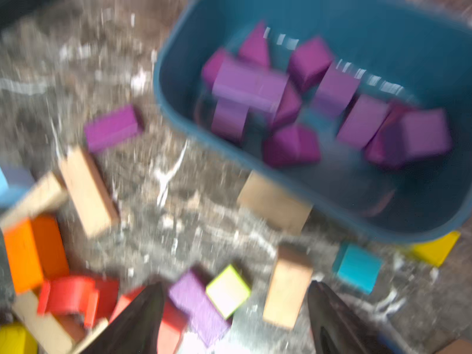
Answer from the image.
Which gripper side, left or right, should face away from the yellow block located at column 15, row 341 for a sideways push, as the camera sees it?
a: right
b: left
a

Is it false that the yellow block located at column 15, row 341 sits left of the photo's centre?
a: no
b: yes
a

